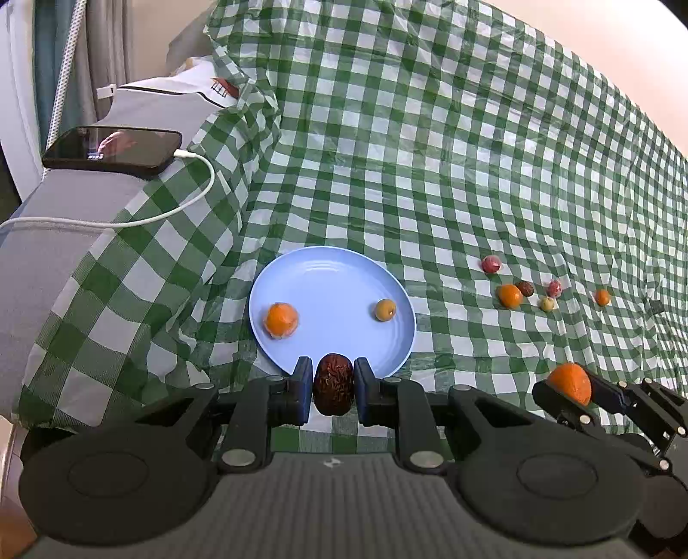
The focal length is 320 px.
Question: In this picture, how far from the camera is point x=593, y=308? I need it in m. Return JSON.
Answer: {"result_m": 0.511}

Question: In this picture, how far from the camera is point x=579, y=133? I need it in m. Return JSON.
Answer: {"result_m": 0.564}

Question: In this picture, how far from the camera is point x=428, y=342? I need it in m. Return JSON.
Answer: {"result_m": 0.395}

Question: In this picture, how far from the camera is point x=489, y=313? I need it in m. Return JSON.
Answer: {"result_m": 0.448}

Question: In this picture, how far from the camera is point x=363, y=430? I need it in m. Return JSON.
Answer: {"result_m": 0.311}

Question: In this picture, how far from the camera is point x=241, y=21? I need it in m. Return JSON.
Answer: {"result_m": 0.449}

